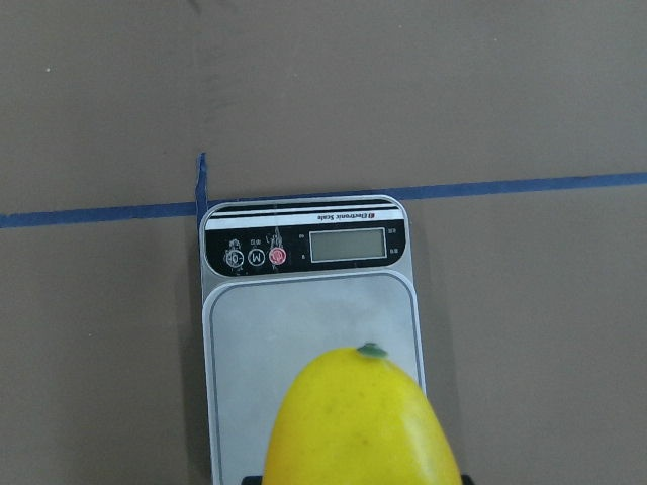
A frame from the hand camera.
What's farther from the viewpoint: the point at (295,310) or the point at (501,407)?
the point at (501,407)
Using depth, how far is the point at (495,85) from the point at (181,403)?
0.340 m
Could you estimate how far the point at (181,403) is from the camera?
0.333 m
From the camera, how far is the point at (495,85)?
0.375 m
